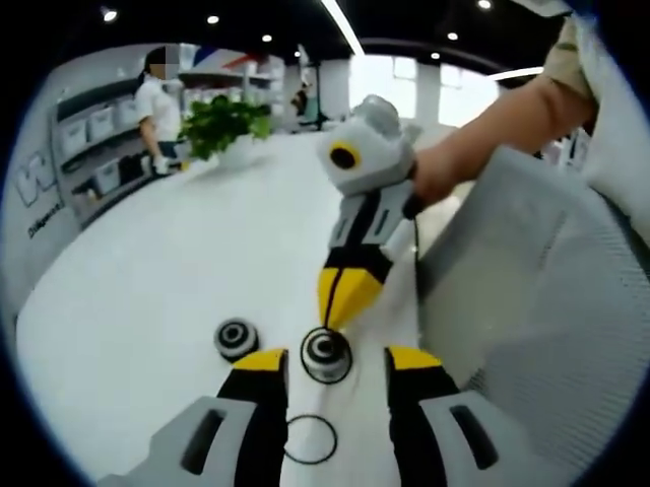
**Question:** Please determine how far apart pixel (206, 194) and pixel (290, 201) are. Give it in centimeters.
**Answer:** They're about 28.9 cm apart.

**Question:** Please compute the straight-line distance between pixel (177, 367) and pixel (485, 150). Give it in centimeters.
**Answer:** 40.7 cm

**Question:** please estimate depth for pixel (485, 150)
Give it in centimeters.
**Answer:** Around 18.3 cm.

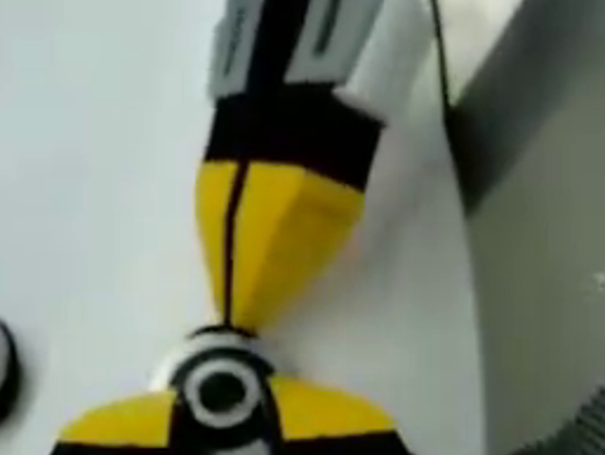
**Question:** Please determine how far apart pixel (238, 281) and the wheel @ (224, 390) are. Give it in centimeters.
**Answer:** They're about 3.0 cm apart.

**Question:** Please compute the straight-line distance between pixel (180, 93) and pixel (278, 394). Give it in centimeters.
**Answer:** 18.5 cm

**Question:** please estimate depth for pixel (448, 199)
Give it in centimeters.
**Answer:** Around 20.4 cm.

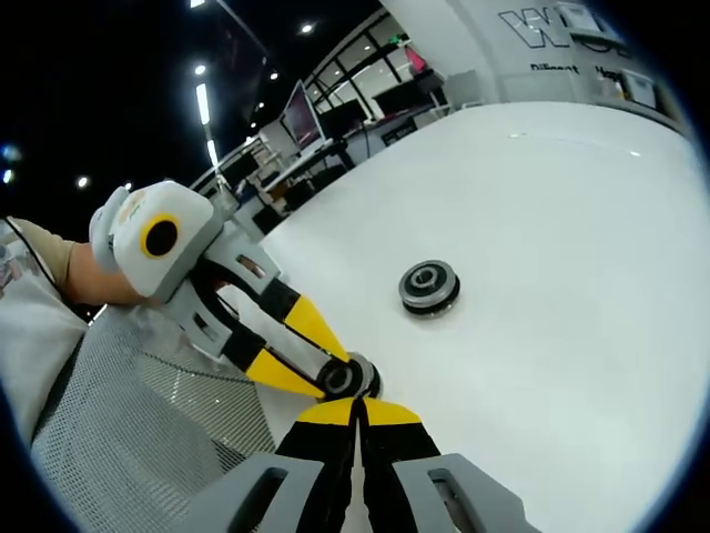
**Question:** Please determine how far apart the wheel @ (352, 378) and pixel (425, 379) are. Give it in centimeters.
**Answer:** They're about 4.4 cm apart.

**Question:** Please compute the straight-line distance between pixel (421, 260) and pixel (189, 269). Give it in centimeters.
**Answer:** 18.5 cm

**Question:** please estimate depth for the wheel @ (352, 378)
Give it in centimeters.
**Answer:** Around 13.1 cm.

